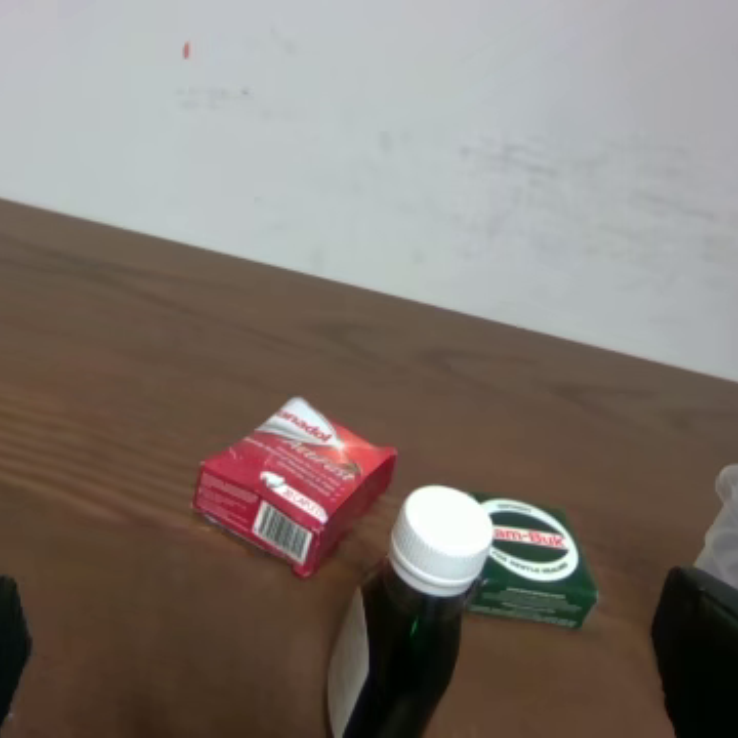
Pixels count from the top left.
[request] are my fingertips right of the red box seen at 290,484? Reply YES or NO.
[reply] YES
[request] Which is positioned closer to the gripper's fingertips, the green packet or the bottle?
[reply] the bottle
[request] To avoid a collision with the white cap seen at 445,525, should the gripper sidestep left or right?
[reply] left
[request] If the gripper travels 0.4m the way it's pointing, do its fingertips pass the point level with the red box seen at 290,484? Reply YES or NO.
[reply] YES
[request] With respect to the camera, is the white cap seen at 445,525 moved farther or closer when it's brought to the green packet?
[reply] farther
